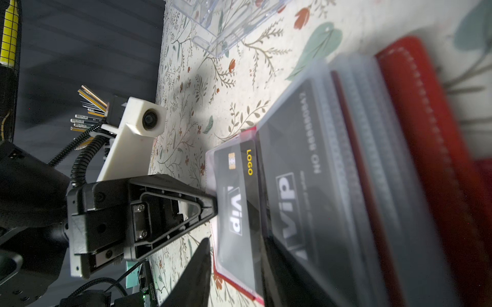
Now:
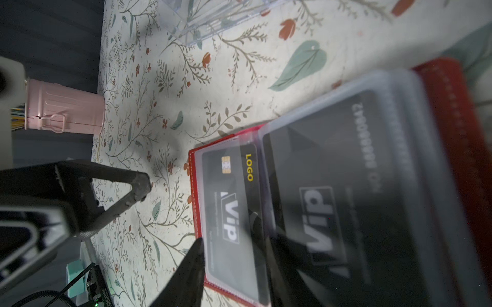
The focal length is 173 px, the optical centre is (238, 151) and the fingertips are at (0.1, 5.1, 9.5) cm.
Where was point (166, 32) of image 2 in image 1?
[202, 50]
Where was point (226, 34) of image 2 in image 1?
[248, 38]
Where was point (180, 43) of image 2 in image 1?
[212, 56]
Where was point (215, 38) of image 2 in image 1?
[239, 44]
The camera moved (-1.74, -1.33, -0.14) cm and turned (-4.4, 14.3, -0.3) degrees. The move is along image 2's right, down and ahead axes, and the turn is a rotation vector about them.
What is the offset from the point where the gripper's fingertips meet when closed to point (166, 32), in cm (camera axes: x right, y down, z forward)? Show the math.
Same point in image 1: (202, 50)
Lens distortion: small
With the camera's turn undone = (202, 50) rotated by (4.4, -14.3, 0.3) degrees = (151, 20)
Disparity in x = 151 - 166 = -15 px
Pixels from centre = 151 - 238 = -87 px
Depth = (focal length × move right - pixels from centre × move ahead) / disparity = (173 × (-1.74) - (-87) × (-0.14)) / (-15) = (-301.02 - 12.18) / (-15) = -313.2 / (-15) = 20.9 cm
Right of the camera ≈ -8.7 cm
Down from the camera ≈ -13.4 cm
Offset = (right, down, depth) - fingertips = (-8.7, -13.4, 20.9) - (0.1, 5.1, 9.5) = (-8.8, -18.5, 11.4) cm
Between the fingers? no
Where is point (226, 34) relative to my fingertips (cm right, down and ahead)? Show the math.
Same point in image 1: (248, 38)
Lens distortion: small
With the camera's turn undone = (248, 38) rotated by (4.4, -14.3, 0.3) degrees = (204, 16)
Disparity in x = 204 - 226 = -22 px
Pixels from centre = 204 - 238 = -34 px
Depth = (focal length × move right - pixels from centre × move ahead) / disparity = (173 × (-1.74) - (-34) × (-0.14)) / (-22) = (-301.02 - 4.76) / (-22) = -305.78 / (-22) = 13.9 cm
Right of the camera ≈ -1.0 cm
Down from the camera ≈ -8.8 cm
Offset = (right, down, depth) - fingertips = (-1.0, -8.8, 13.9) - (0.1, 5.1, 9.5) = (-1.1, -13.9, 4.4) cm
Between the fingers? no
